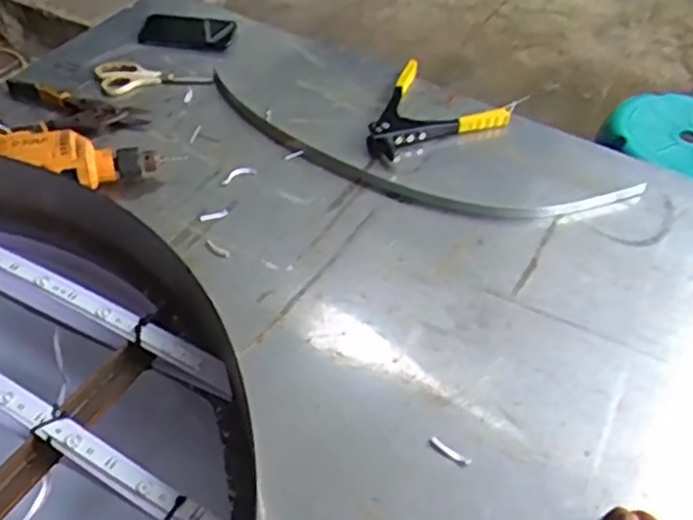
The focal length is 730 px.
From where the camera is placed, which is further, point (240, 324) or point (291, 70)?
point (291, 70)

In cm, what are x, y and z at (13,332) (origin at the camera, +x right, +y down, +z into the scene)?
(-38.9, 8.5, 84.6)

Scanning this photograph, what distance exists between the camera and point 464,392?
81.7 centimetres

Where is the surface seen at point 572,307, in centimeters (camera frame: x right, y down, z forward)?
(28.6, 6.0, 91.5)

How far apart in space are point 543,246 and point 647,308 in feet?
0.497

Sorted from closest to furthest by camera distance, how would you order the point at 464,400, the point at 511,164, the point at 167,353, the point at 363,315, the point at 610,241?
1. the point at 167,353
2. the point at 464,400
3. the point at 363,315
4. the point at 610,241
5. the point at 511,164

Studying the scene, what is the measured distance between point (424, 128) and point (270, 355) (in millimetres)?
490

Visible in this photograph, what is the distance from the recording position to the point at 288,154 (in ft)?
3.675

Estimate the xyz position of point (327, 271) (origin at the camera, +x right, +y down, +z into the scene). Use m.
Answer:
(-0.024, 0.014, 0.929)

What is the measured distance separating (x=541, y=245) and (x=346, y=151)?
33.9cm

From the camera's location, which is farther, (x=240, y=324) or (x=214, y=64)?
(x=214, y=64)

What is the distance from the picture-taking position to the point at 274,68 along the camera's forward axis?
128.1 centimetres

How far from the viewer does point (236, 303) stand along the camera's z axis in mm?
898

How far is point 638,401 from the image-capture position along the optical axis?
0.805 metres

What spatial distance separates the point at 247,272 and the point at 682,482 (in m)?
0.877

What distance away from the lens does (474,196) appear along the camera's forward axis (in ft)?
4.101

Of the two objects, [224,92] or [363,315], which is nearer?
[363,315]

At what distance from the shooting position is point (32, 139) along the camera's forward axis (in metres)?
1.016

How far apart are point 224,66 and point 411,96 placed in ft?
1.106

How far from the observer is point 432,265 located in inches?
37.51

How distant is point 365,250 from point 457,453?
29.9 centimetres

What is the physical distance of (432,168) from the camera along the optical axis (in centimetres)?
118.5

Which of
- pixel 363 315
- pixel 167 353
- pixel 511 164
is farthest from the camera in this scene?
pixel 511 164
